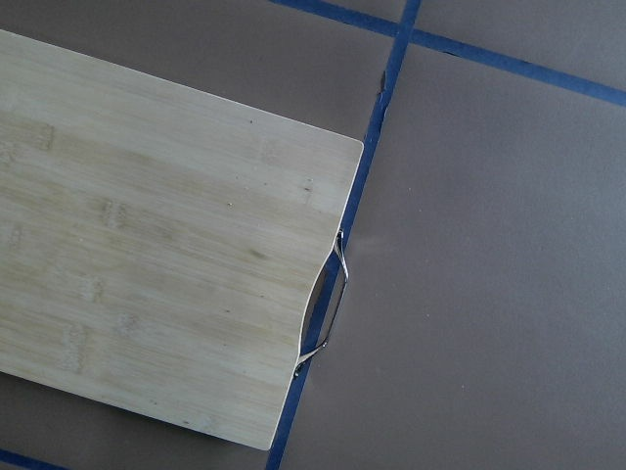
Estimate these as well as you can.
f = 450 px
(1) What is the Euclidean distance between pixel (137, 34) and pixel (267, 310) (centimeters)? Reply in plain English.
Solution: Approximately 22.4 cm.
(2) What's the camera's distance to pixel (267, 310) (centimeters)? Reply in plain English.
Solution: Maybe 33.6 cm.
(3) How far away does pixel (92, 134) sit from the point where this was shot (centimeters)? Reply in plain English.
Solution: About 32.8 cm from the camera.
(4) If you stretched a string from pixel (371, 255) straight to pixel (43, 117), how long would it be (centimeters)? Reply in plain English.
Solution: Around 26.0 cm.
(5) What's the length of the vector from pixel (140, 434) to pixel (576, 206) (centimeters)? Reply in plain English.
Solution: They're about 37.7 cm apart.
